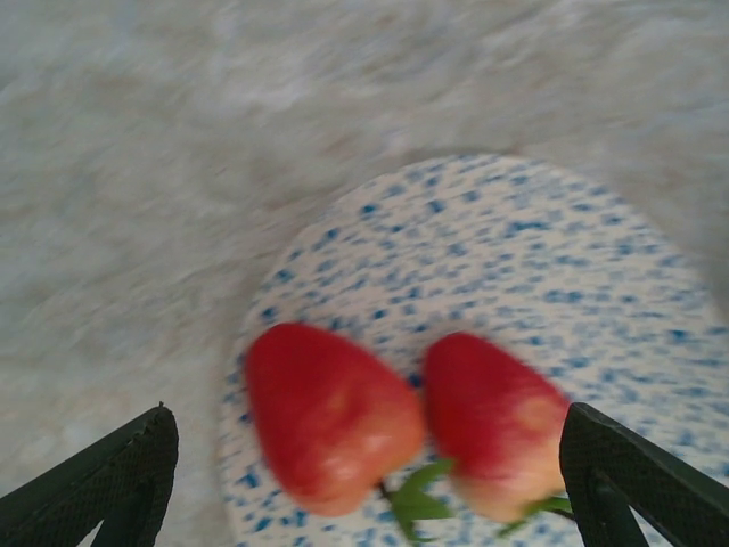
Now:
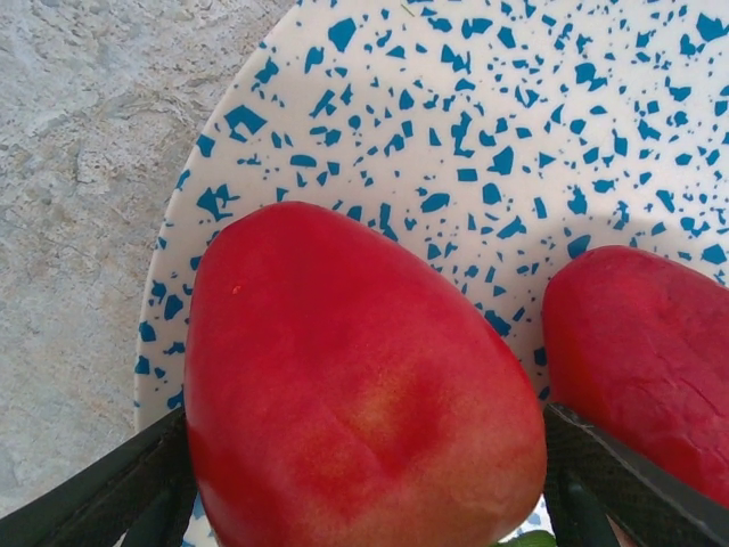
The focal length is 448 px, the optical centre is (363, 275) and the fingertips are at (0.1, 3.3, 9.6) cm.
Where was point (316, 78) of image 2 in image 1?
[319, 255]
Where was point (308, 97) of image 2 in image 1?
[314, 264]
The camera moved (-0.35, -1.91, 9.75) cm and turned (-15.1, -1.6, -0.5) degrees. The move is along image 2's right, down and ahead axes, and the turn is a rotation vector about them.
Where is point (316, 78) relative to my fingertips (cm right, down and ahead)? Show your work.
In image 1: (319, 255)
Lens distortion: small
Without the rotation = (319, 255) rotated by (15.1, 1.6, 0.5) degrees = (331, 132)
Parallax in y = 132 - 78 = 54 px
Pixels from centre = 132 - 275 = -143 px
Depth = (focal length × move down - pixels from centre × move ahead) / parallax = (448 × (-1.91) - (-143) × 9.75) / 54 = (-855.68 - (-1394.25)) / 54 = 538.57 / 54 = 10.0 cm
Right of the camera = (x - centre x) × depth / focal length = (316 - 363) × 10.0 / 448 = -1.0 cm
Down from the camera = (y - centre y) × depth / focal length = (78 - 275) × 10.0 / 448 = -4.4 cm
Offset = (right, down, depth) - fingertips = (-1.0, -4.4, 10.0) - (0.1, 3.3, 9.6) = (-1.1, -7.7, 0.4) cm
Between the fingers? no
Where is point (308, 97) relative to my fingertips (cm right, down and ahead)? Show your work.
In image 1: (314, 264)
Lens distortion: small
Without the rotation = (314, 264) rotated by (15.1, 1.6, 0.5) degrees = (326, 142)
Parallax in y = 142 - 97 = 45 px
Pixels from centre = 142 - 275 = -133 px
Depth = (focal length × move down - pixels from centre × move ahead) / parallax = (448 × (-1.91) - (-133) × 9.75) / 45 = (-855.68 - (-1296.75)) / 45 = 441.07 / 45 = 9.8 cm
Right of the camera = (x - centre x) × depth / focal length = (308 - 363) × 9.8 / 448 = -1.2 cm
Down from the camera = (y - centre y) × depth / focal length = (97 - 275) × 9.8 / 448 = -3.9 cm
Offset = (right, down, depth) - fingertips = (-1.2, -3.9, 9.8) - (0.1, 3.3, 9.6) = (-1.3, -7.2, 0.2) cm
Between the fingers? no
